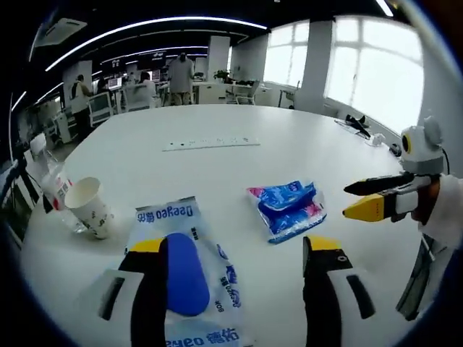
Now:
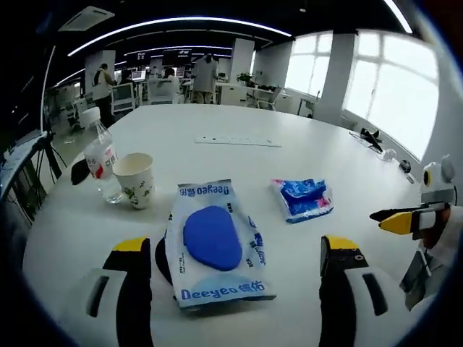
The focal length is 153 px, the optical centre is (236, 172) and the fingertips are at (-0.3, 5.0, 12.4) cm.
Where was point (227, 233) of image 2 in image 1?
[191, 268]
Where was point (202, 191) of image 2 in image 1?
[162, 214]
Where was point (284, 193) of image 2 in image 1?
[263, 207]
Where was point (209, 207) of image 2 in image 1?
[170, 235]
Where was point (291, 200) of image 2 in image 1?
[272, 214]
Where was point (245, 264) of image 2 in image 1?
[214, 308]
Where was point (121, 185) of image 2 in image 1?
[76, 216]
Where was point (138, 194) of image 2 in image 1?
[93, 225]
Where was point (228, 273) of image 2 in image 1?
[194, 319]
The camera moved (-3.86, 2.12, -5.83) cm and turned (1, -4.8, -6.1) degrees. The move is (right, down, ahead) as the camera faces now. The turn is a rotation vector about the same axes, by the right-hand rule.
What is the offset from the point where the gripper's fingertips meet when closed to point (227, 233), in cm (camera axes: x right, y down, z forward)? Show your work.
In image 1: (191, 268)
Lens distortion: too large to triangulate
Estimated depth ~ 19.9 cm
Right of the camera ~ -1.2 cm
Down from the camera ~ 8.3 cm
From the fingertips = (right, down, depth) - fingertips = (-1.2, 8.3, 19.9) - (-0.3, 5.0, 12.4) = (-0.9, 3.3, 7.5) cm
If I closed now, would that point be between the fingertips? no
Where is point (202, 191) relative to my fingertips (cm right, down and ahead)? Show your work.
In image 1: (162, 214)
Lens distortion: too large to triangulate
Estimated depth ~ 26.6 cm
Right of the camera = (x - centre x) * depth / focal length = (202 - 236) * 26.6 / 153 = -5.9 cm
Down from the camera = (y - centre y) * depth / focal length = (191 - 172) * 26.6 / 153 = 3.3 cm
From the fingertips = (right, down, depth) - fingertips = (-5.9, 3.3, 26.6) - (-0.3, 5.0, 12.4) = (-5.6, -1.7, 14.2) cm
If I closed now, would that point be between the fingertips? no
